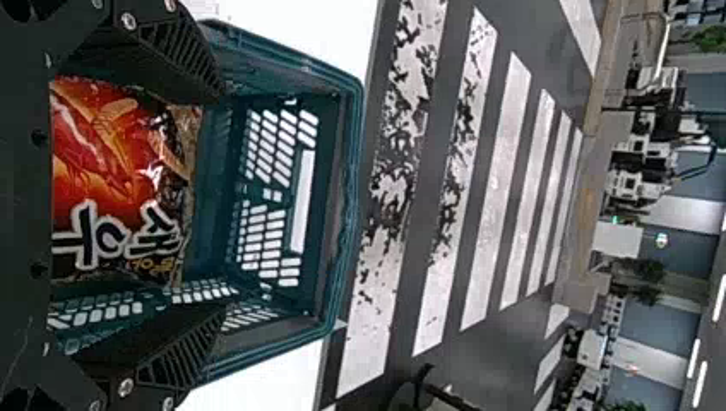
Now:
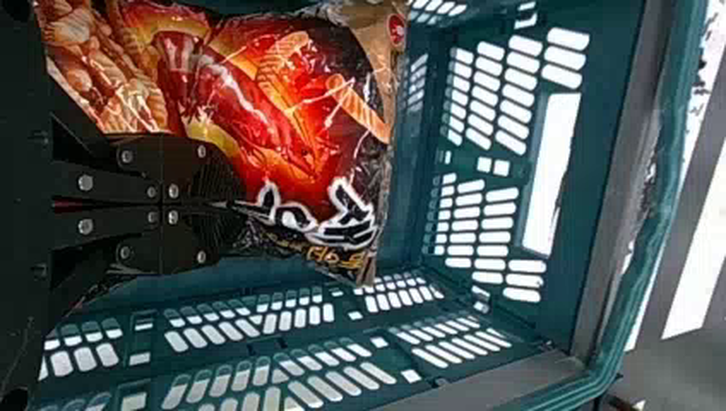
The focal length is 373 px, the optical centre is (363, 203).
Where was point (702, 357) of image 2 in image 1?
[487, 341]
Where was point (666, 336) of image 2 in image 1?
[463, 328]
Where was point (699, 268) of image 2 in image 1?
[480, 271]
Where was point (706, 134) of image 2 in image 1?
[477, 169]
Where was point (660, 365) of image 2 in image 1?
[460, 353]
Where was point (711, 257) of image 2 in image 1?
[487, 262]
